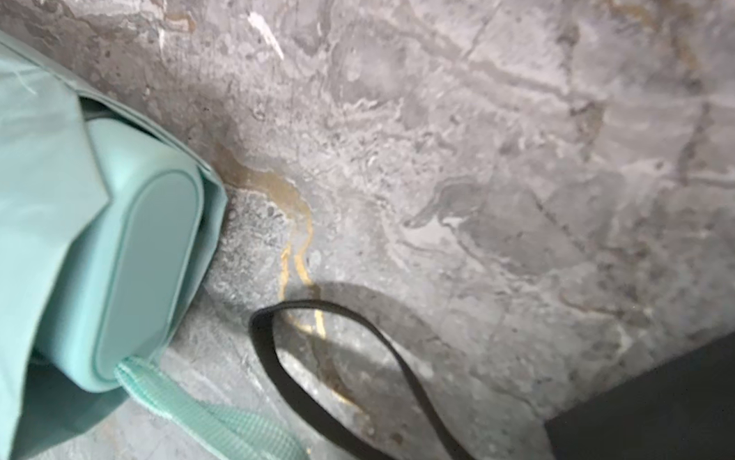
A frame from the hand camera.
Q1. Please tell me the depth of the umbrella seen at x=127, y=259 as seen from the camera. [cm] Just the number.
A1. 8.6

Q2. Tell me the distance between the camera and the spot at pixel x=394, y=249. [cm] Just the number.
A2. 10.5

Q3. If you measured straight from the spot at pixel x=561, y=204 to the umbrella seen at x=127, y=259 with a ruler, what would you get (cm)? Just the number.
A3. 8.4

Q4. Guess how far the spot at pixel x=635, y=254 is from the lens. [cm] Just the number.
A4. 9.0

